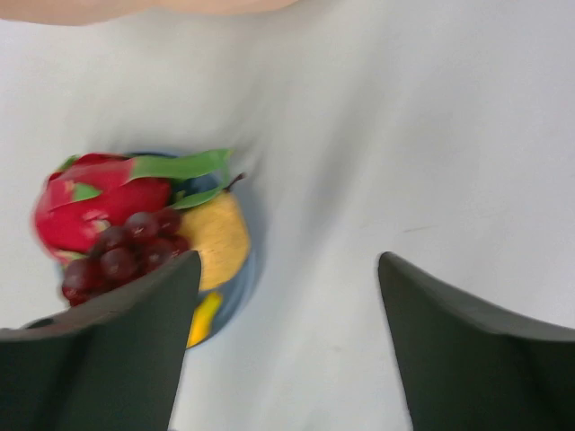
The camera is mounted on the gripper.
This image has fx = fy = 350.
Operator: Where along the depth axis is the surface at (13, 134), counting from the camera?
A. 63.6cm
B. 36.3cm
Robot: B
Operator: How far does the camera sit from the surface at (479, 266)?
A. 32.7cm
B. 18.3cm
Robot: A
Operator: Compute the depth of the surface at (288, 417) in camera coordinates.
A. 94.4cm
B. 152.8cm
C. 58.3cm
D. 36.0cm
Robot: D
